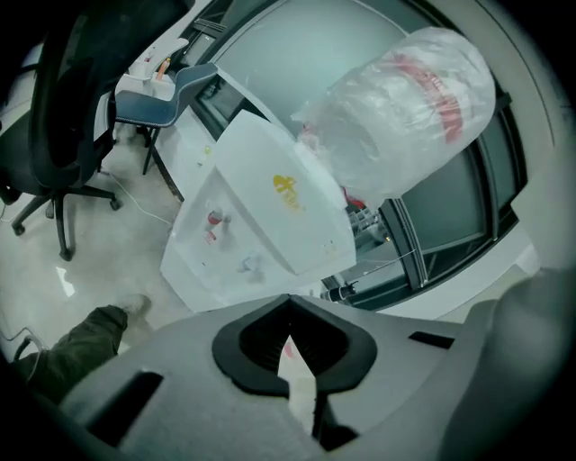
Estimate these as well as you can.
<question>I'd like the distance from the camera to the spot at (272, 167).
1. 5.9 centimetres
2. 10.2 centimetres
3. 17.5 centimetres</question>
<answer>3.</answer>
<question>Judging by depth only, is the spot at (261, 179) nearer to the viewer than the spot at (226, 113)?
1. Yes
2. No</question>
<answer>1.</answer>
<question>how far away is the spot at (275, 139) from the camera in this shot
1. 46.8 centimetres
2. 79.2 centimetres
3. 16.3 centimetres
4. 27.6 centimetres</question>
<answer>3.</answer>
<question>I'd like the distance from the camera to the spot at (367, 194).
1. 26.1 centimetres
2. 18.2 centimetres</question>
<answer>1.</answer>
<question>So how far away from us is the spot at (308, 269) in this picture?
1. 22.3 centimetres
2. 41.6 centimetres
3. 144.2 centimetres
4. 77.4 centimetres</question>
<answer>1.</answer>
